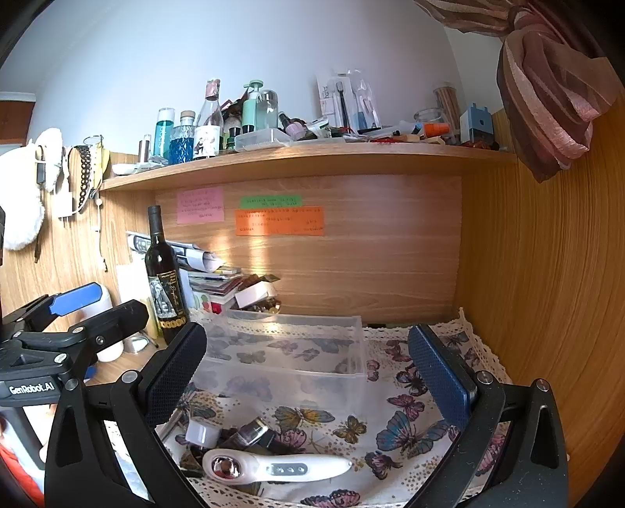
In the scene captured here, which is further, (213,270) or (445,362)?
(213,270)

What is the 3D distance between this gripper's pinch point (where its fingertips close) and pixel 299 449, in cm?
20.6

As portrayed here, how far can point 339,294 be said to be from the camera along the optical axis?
542mm

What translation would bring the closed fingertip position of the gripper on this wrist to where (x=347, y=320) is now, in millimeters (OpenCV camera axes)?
(70, 70, 279)

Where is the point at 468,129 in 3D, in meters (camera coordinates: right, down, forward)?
(0.268, -0.215, 0.289)

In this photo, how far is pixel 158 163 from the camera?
365mm

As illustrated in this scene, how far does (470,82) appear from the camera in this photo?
1.140 ft

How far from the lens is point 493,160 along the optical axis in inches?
9.63

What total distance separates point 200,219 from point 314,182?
29.7cm

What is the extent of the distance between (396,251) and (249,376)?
0.386 metres

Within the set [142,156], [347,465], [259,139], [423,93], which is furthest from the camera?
[423,93]

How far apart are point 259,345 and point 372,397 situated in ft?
0.791

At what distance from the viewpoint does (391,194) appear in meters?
0.475

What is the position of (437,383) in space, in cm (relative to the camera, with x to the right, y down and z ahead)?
(5.0, 4.7, 7.3)

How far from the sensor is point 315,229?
1.709 ft

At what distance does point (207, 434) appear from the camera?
0.652ft

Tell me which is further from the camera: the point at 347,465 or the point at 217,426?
the point at 217,426

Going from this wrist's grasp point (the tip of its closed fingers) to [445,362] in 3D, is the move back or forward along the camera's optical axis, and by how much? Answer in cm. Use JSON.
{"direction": "back", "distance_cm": 5.7}

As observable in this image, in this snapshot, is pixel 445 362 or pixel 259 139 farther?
pixel 259 139

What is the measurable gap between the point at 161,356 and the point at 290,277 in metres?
0.481

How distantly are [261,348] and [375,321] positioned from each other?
0.894 feet

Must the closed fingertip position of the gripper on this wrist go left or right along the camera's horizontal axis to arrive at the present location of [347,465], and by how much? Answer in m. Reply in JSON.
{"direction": "right", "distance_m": 0.041}

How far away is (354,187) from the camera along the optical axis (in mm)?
486

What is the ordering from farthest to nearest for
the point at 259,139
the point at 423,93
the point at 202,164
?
the point at 423,93 → the point at 202,164 → the point at 259,139

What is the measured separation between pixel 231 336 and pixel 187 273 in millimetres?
159

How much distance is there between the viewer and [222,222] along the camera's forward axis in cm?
55.3

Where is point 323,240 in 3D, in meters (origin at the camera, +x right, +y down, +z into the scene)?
(0.036, -0.042, 0.523)
